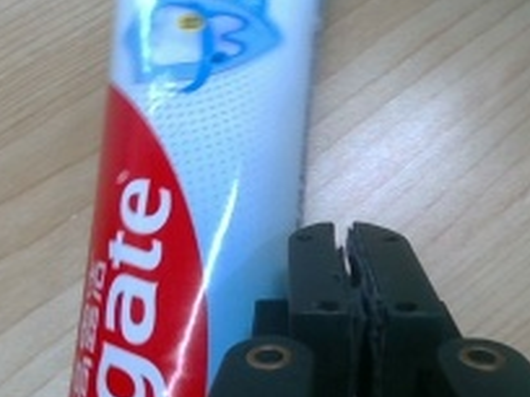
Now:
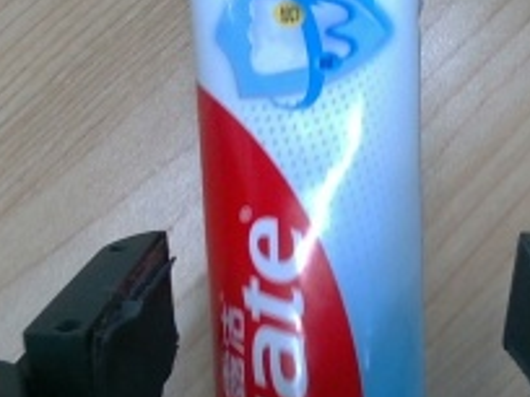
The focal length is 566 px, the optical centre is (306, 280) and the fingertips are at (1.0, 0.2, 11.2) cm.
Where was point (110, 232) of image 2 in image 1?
[17, 214]
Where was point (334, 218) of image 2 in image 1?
[202, 180]
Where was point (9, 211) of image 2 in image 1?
out of view
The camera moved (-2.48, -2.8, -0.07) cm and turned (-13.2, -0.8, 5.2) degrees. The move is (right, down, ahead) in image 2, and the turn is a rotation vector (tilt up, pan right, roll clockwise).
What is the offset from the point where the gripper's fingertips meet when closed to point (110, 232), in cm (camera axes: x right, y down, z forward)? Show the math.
Same point in image 1: (17, 214)
Lens distortion: small
Corrected for the turn = (17, 214) rotated by (13.2, 0.8, -5.2) degrees = (2, 105)
Parallax in y = 105 - 232 = -127 px
Pixels from centre = 105 - 280 = -175 px
Depth = (focal length * move down - pixels from centre * move ahead) / parallax = (566 * (-2.8) - (-175) * (-0.07)) / (-127) = (-1584.8 - 12.25) / (-127) = -1597.05 / (-127) = 12.6 cm
Right of the camera = (x - centre x) * depth / focal length = (110 - 306) * 12.6 / 566 = -4.4 cm
Down from the camera = (y - centre y) * depth / focal length = (232 - 280) * 12.6 / 566 = -1.1 cm
From the fingertips = (right, down, depth) - fingertips = (-4.4, -1.1, 12.6) - (1.0, 0.2, 11.2) = (-5.4, -1.3, 1.4) cm
Between the fingers? no
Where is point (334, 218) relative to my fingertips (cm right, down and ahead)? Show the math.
Same point in image 1: (202, 180)
Lens distortion: small
Corrected for the turn = (202, 180) rotated by (13.2, 0.8, -5.2) degrees = (188, 48)
Parallax in y = 48 - 218 = -170 px
Pixels from centre = 48 - 280 = -232 px
Depth = (focal length * move down - pixels from centre * move ahead) / parallax = (566 * (-2.8) - (-232) * (-0.07)) / (-170) = (-1584.8 - 16.24) / (-170) = -1601.04 / (-170) = 9.4 cm
Right of the camera = (x - centre x) * depth / focal length = (334 - 306) * 9.4 / 566 = 0.5 cm
Down from the camera = (y - centre y) * depth / focal length = (218 - 280) * 9.4 / 566 = -1.0 cm
From the fingertips = (right, down, depth) - fingertips = (0.5, -1.0, 9.4) - (1.0, 0.2, 11.2) = (-0.5, -1.2, -1.8) cm
Between the fingers? maybe
